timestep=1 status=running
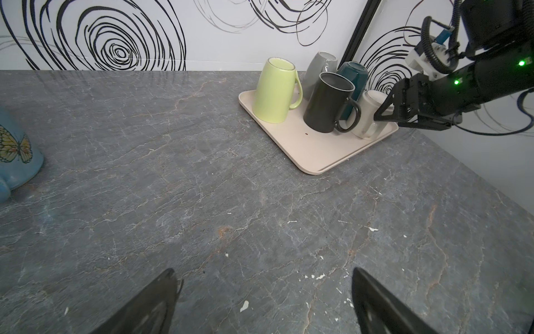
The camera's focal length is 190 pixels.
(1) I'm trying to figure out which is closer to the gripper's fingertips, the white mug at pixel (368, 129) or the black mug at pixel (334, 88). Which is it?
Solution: black mug
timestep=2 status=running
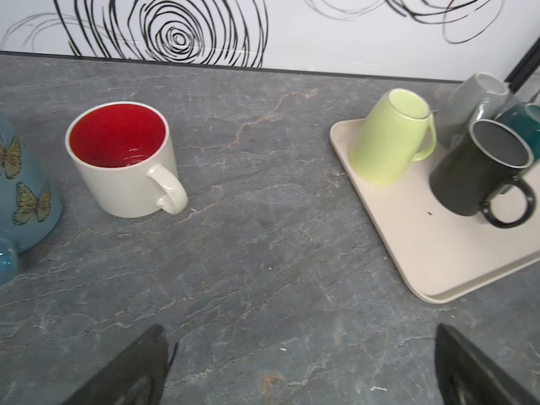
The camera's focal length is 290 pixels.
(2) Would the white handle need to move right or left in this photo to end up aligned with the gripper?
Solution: right
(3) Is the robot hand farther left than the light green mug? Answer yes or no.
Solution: Yes
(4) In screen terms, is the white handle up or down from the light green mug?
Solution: down
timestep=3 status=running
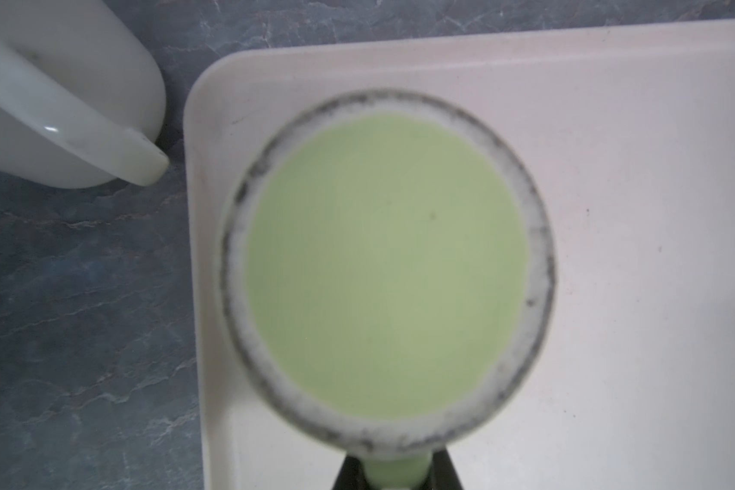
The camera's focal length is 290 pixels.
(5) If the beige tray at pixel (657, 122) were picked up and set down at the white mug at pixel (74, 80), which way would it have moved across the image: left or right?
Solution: left
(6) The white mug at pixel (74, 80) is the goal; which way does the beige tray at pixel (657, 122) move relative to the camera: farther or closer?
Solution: closer
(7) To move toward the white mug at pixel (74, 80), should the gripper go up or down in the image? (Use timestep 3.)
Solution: up
